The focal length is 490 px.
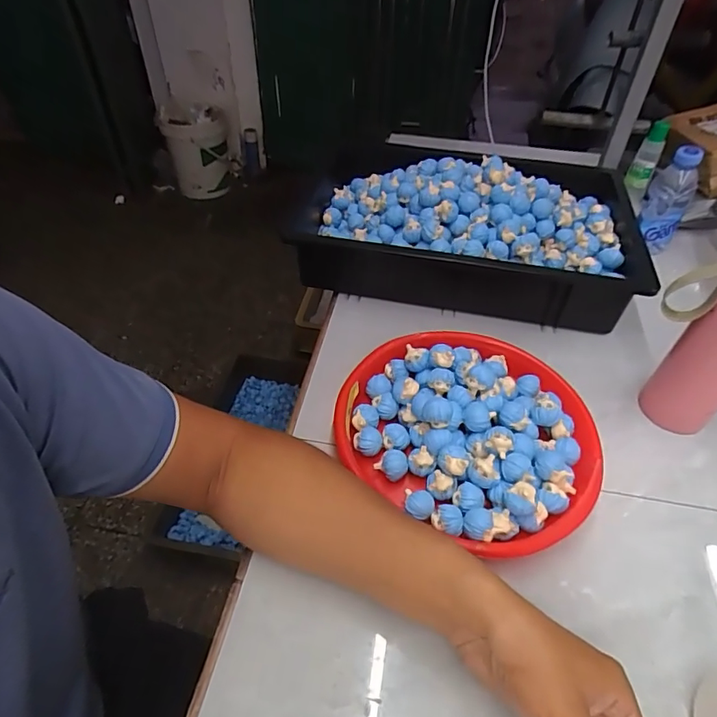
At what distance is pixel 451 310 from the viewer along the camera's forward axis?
64.3 centimetres

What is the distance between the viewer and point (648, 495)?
472 mm

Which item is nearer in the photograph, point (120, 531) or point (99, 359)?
point (99, 359)

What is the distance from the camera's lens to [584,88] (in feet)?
7.779

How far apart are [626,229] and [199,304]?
133.4 centimetres

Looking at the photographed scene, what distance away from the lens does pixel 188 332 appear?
64.37 inches

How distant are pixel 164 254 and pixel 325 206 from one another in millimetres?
1532

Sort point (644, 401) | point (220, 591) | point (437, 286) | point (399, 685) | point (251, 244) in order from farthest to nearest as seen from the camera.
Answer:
1. point (251, 244)
2. point (220, 591)
3. point (437, 286)
4. point (644, 401)
5. point (399, 685)

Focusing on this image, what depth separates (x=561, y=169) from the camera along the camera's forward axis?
0.753m

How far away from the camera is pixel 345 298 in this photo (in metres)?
0.658

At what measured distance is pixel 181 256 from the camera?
2.023 m

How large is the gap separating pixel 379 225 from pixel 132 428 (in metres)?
0.439

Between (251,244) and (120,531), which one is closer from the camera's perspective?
(120,531)

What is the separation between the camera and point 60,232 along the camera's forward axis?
1600mm

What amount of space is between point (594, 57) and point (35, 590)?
2687mm

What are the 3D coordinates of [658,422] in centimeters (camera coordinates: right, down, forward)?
(32.0, 6.8, 52.3)

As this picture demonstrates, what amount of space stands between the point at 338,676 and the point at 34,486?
24.9 cm

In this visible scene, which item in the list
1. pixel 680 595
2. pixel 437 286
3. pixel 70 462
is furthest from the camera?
pixel 437 286

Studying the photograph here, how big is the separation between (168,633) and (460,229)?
579 mm

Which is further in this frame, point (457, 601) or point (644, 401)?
point (644, 401)

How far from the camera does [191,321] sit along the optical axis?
5.384 feet

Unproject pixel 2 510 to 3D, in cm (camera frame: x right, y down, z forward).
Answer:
(-19.8, 8.5, 27.2)

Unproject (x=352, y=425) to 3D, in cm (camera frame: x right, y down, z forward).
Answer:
(-0.6, 6.8, 49.7)
